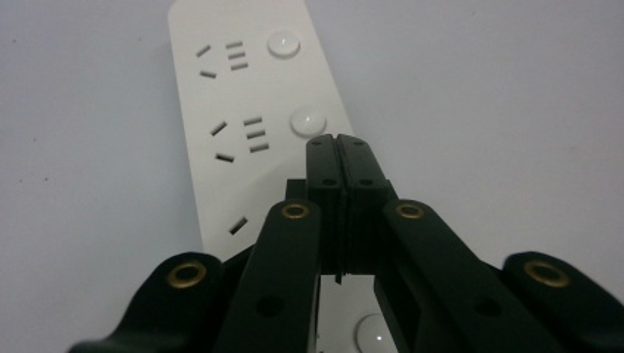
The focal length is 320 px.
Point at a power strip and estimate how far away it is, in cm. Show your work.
Location: (236, 111)
Endpoints: (184, 132), (344, 107)
Size in the image = sqrt((344 - 184)^2 + (132 - 107)^2) = 162 px
Physical size ≈ 6.7 cm
Depth = focal length * physical size / size in the image = 320 * 6.7 / 162 = 13.2 cm
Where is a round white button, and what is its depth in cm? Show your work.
Location: (284, 43)
Endpoints: (268, 44), (299, 44)
Size in the image = 299 - 268 = 31 px
Physical size ≈ 1.4 cm
Depth = focal length * physical size / size in the image = 320 * 1.4 / 31 = 14.5 cm
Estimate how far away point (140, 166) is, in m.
0.159
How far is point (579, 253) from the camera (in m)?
0.146
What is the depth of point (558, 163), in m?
0.162
